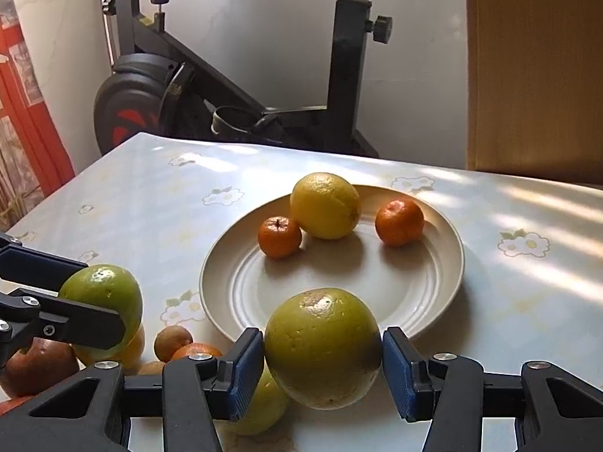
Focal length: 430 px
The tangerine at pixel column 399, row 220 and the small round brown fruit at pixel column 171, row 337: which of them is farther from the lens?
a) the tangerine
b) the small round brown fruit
a)
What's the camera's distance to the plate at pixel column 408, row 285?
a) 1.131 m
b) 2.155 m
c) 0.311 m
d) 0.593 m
c)
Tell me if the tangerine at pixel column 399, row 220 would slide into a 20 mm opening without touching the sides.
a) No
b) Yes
a)
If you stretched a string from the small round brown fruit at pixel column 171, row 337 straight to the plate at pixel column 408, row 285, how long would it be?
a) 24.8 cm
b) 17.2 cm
b)
